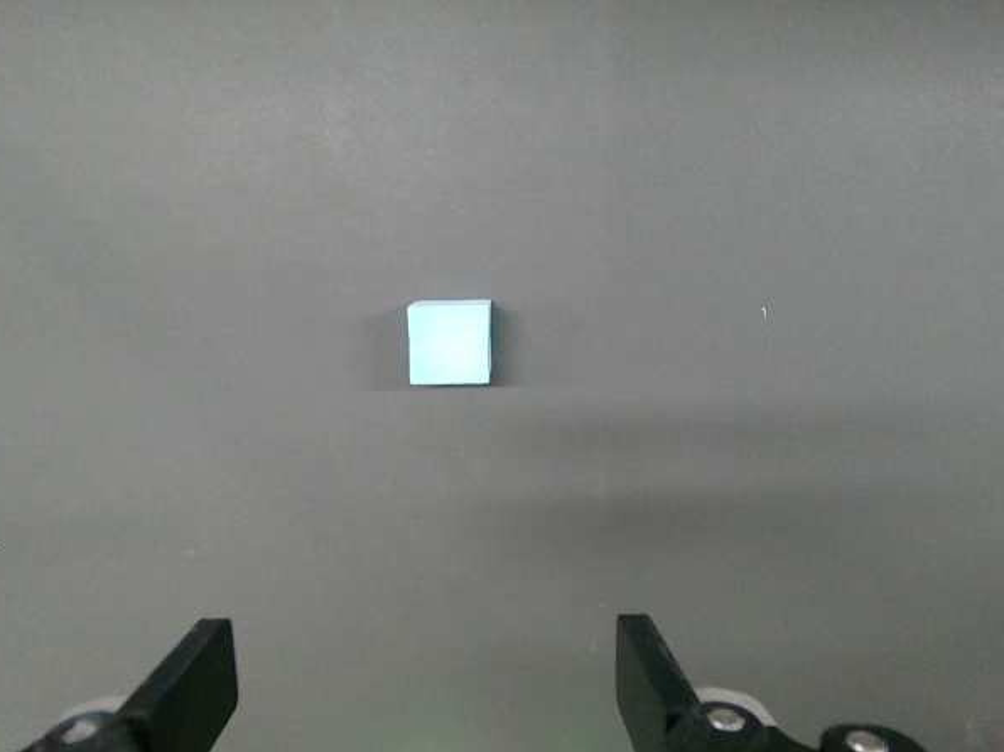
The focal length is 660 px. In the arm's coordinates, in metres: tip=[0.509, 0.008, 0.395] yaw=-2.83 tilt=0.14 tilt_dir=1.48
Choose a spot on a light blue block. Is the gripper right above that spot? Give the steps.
Light blue block: pixel (448, 329)
Spot straight below the gripper: (483, 383)
Gap right in the picture ≈ -0.025 m
Gap up in the picture ≈ 0.050 m
Picture right, in the arm's axes = (cos(yaw), sin(yaw)) = (cos(-2.83), sin(-2.83)) = (-0.952, -0.307)
Picture up, in the arm's axes = (-sin(yaw), cos(yaw)) = (0.307, -0.952)
Move = gap right * picture right + gap up * picture up = -0.025 * (-0.952, -0.307) + 0.050 * (0.307, -0.952) = (0.039, -0.040) m
Goal = tip + move = (0.509, 0.008) + (0.039, -0.040) = (0.548, -0.032) m
Length of the move = sqrt(0.039^2 + (-0.040)^2) = 0.056 m
Lined up (within 0.02 m)? 0.056 >= 0.02, so no
